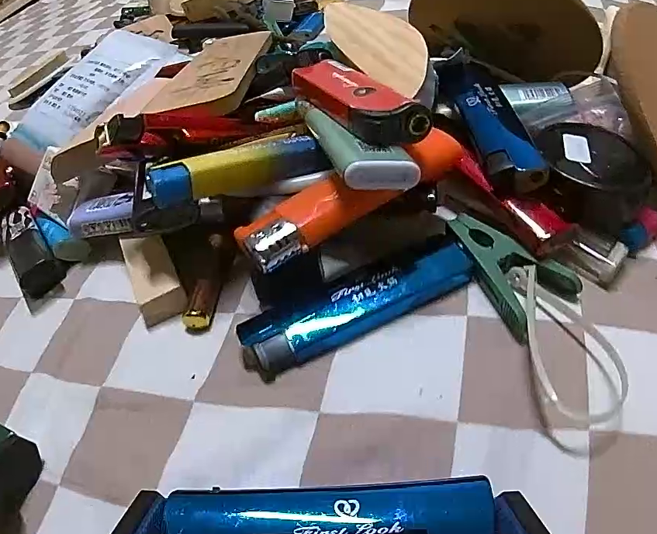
Identify the one closer to the camera: the spot at pixel 605,337 or the spot at pixel 126,353.
A) the spot at pixel 126,353 B) the spot at pixel 605,337
=> B
Is the spot at pixel 143,8 at a shallower depth than the spot at pixel 572,325?
A) No B) Yes
=> A
whats closer to the camera the spot at pixel 407,341 or the spot at pixel 430,436
A) the spot at pixel 407,341 B) the spot at pixel 430,436
=> B
